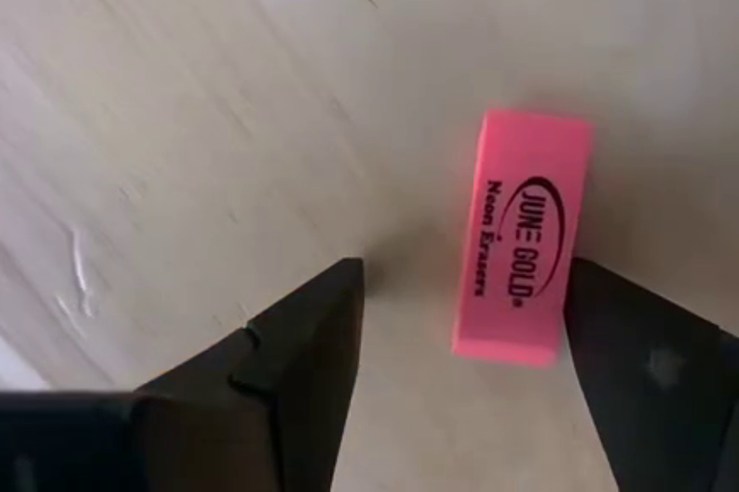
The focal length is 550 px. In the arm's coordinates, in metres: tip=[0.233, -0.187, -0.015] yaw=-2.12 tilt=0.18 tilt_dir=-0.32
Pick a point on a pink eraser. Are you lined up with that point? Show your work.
Pink eraser: at (521, 239)
Going straight down, the gripper lands at: (473, 286)
Gap right in the picture: about 0.008 m
Gap up in the picture: about 0.011 m
Picture right, in the arm's axes = (cos(yaw), sin(yaw)) = (cos(-2.12), sin(-2.12)) = (-0.522, -0.853)
Picture up, in the arm's axes = (-sin(yaw), cos(yaw)) = (0.853, -0.522)
Move = gap right * picture right + gap up * picture up = 0.008 * (-0.522, -0.853) + 0.011 * (0.853, -0.522) = (0.005, -0.013) m
Goal = tip + move = (0.233, -0.187) + (0.005, -0.013) = (0.238, -0.200) m
Distance to move = sqrt(0.005^2 + (-0.013)^2) = 0.014 m
Lined up (within 0.02 m)? 0.014 < 0.02, so yes
